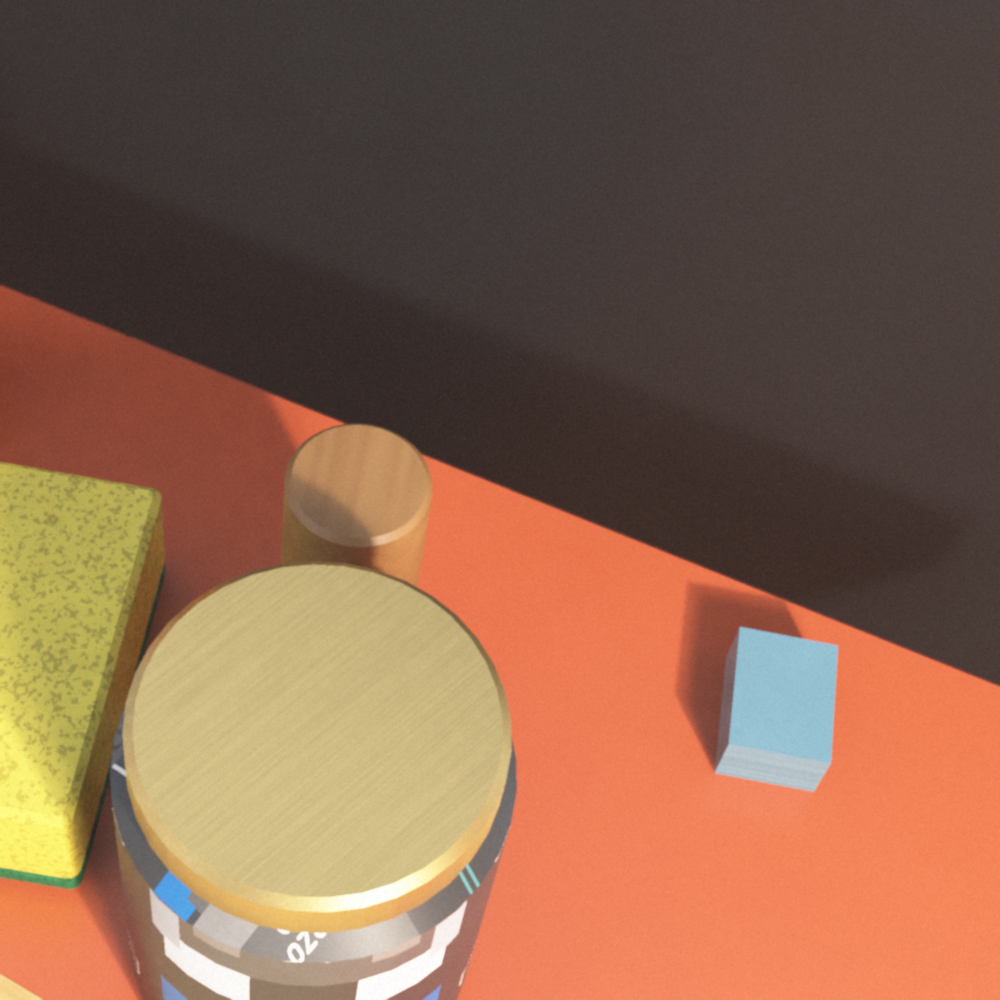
Of the jar seen at <311, 792> and the block seen at <777, 709>, the one sitting further away is the block.
Comparing the spot at <419, 896> with the spot at <438, 590>, the nearer to the camera is the spot at <419, 896>.
Comparing how far the spot at <567, 483> and the spot at <214, 575> are from the camera, the farther is the spot at <567, 483>.
The camera sees the spot at <819, 504> at a depth of 31.7 inches.
The straight-line distance between the jar seen at <311, 792> and the block seen at <777, 709> is 6.8 inches.
